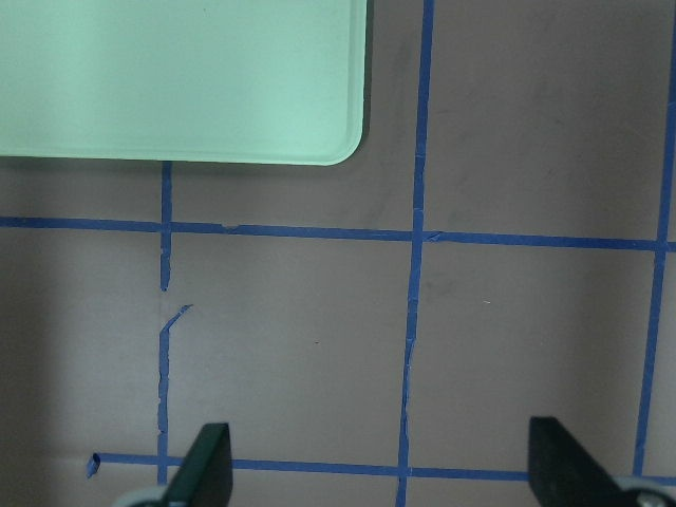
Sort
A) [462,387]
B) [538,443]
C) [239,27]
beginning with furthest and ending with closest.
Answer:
[462,387], [239,27], [538,443]

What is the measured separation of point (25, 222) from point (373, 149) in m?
0.344

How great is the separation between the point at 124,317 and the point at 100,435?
4.89 inches

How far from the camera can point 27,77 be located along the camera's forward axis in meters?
0.461

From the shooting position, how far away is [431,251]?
18.57 inches

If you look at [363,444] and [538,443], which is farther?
[363,444]

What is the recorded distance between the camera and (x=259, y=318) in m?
0.480

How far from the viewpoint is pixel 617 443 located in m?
0.485

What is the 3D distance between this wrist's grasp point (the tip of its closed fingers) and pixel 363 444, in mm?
353

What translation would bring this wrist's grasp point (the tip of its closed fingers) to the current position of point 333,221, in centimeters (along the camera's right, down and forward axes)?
(-1.8, -9.1, 31.0)

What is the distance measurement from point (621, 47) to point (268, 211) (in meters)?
0.363

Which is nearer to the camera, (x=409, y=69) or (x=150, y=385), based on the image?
(x=409, y=69)

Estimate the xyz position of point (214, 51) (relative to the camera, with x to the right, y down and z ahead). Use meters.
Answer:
(-0.116, -0.190, 0.455)

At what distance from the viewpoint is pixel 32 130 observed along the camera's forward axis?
18.29 inches

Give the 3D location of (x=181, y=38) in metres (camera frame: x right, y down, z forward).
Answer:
(-0.147, -0.202, 0.455)

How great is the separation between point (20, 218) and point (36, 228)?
1.8 cm

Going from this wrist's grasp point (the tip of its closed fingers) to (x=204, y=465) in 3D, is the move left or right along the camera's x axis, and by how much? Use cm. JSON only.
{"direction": "left", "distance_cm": 4.6}

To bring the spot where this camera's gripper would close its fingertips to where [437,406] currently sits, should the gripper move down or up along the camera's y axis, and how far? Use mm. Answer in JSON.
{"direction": "down", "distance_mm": 91}

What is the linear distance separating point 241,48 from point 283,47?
0.039 m

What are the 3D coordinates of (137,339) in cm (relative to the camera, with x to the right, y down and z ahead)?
(-19.9, 8.3, 48.3)

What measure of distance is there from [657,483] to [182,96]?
0.601 meters

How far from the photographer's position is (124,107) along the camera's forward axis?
46.1 cm

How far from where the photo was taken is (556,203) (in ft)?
1.529

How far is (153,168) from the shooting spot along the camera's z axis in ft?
1.537

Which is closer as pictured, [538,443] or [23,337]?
[538,443]

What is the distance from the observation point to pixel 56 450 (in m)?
0.494

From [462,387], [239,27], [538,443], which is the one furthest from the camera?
[462,387]
